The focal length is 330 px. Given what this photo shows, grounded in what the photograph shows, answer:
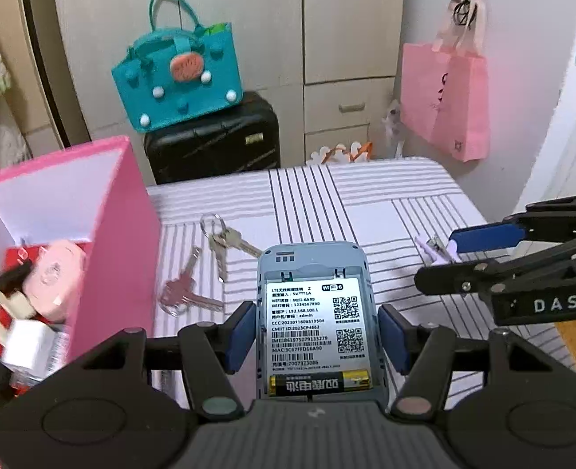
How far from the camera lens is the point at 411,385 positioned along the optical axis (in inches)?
2.60

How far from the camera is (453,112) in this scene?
27.55 inches

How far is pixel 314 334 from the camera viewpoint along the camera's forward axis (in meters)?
0.14

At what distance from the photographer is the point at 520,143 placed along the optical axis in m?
0.59

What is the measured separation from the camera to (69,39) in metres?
0.65

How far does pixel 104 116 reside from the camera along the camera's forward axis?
33.39 inches

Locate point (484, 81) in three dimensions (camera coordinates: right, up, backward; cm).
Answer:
(43.8, 34.9, -59.8)

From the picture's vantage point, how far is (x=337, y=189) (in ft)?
1.21

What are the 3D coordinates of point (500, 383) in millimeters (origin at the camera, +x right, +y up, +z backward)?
(48, -35, -59)

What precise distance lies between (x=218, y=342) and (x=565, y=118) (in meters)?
0.74

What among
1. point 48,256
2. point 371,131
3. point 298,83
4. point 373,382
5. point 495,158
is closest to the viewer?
point 373,382

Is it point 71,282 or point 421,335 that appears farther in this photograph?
point 71,282

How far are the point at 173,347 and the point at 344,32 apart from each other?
1.06 m

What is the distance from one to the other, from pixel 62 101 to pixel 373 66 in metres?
1.07

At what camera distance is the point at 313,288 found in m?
0.16

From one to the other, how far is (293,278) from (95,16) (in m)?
0.94

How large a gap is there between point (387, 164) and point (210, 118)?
0.55 metres

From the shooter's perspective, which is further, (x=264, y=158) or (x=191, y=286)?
(x=264, y=158)

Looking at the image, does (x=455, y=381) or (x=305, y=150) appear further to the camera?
(x=305, y=150)

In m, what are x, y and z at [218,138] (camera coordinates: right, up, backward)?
(-0.175, 0.238, -0.791)

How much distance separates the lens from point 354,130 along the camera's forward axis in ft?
3.83

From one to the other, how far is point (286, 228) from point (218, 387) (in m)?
0.27

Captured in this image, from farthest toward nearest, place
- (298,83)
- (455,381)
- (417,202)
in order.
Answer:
(298,83)
(417,202)
(455,381)
